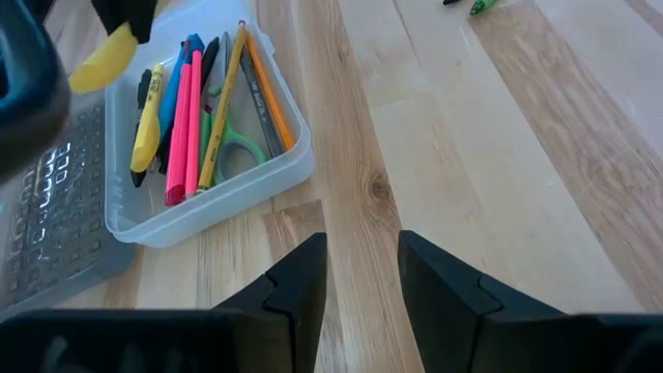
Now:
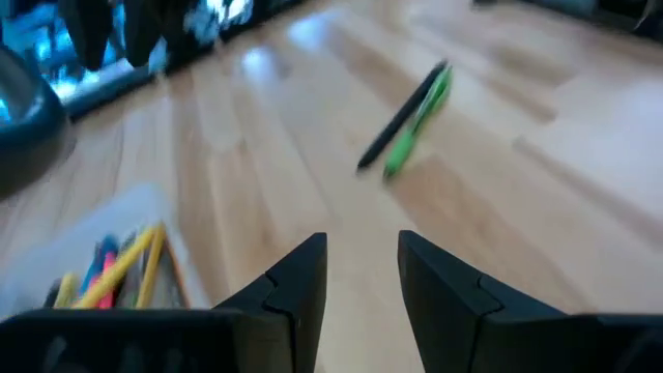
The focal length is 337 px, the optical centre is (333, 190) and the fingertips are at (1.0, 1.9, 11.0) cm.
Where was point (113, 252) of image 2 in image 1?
[200, 51]
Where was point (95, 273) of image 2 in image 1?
[183, 63]
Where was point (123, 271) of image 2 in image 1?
[210, 64]
